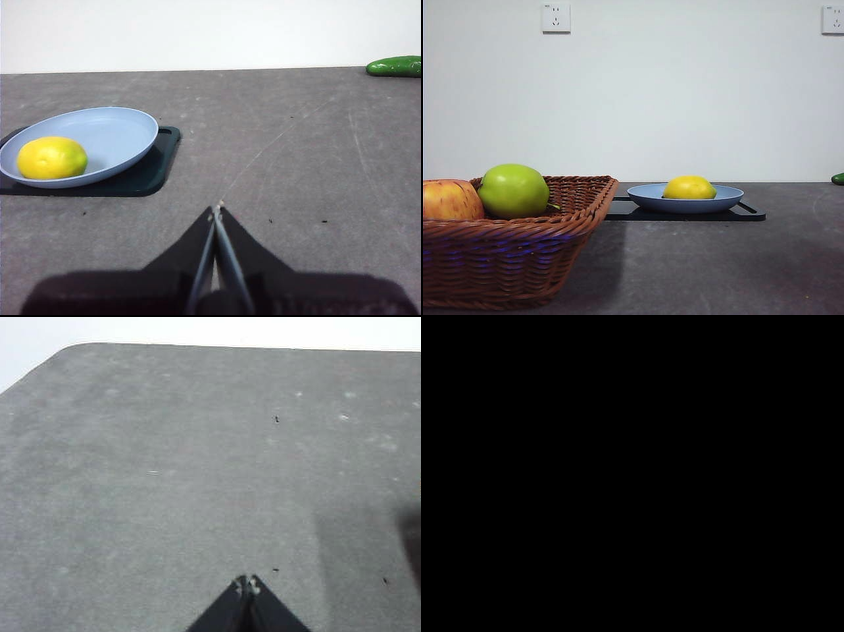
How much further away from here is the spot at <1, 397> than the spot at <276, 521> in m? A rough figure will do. 0.23
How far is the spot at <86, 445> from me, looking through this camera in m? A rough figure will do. 0.46
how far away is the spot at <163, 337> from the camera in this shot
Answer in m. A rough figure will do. 0.75
